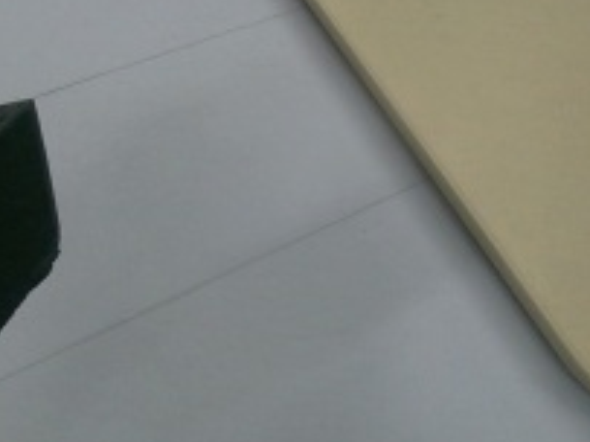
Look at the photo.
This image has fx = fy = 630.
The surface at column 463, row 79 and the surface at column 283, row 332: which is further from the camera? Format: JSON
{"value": "surface at column 463, row 79"}

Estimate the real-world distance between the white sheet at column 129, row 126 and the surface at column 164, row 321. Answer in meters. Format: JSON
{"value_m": 0.073}

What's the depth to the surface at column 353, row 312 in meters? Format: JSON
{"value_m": 0.203}

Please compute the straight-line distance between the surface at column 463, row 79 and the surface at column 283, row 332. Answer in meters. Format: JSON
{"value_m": 0.124}

